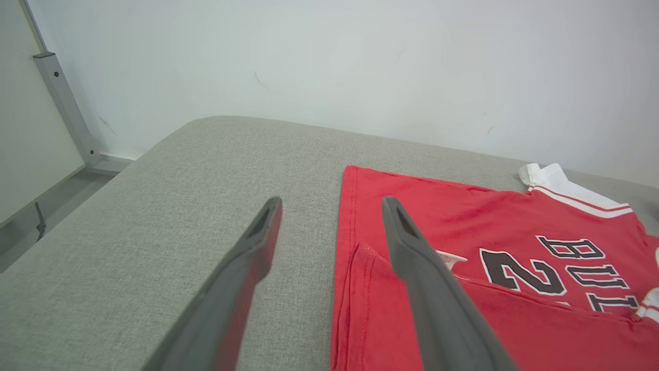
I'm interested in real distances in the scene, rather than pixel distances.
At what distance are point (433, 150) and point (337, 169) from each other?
0.622ft

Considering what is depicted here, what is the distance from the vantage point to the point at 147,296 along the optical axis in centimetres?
18.7

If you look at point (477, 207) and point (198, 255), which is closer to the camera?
point (198, 255)

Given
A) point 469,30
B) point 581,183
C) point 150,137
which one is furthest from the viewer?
point 150,137

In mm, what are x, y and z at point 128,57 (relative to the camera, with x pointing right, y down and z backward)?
(-459, -280, -563)

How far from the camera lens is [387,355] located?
168mm

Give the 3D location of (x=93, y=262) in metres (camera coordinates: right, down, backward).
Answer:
(-0.199, 0.072, -0.205)

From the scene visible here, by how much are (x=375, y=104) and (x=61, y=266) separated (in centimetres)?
56.3

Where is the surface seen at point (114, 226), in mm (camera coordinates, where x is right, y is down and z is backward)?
(-206, 47, -237)

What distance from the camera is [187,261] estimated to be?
0.691 feet

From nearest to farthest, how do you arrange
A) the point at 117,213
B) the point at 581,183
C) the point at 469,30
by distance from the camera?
the point at 117,213 → the point at 581,183 → the point at 469,30

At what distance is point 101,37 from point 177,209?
1.898 ft

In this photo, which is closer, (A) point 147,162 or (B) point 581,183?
(A) point 147,162

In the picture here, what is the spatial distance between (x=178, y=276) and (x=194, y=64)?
527mm

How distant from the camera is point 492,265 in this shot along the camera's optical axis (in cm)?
23.0

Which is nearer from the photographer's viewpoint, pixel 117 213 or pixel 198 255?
pixel 198 255

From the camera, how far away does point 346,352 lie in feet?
0.545

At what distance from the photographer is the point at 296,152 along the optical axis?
1.178ft

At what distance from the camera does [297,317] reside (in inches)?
7.29

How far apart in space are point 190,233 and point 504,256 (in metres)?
0.302

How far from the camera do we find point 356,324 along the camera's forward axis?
17.7cm

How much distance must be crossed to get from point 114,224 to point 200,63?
449 millimetres

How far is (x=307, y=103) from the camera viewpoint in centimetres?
59.1
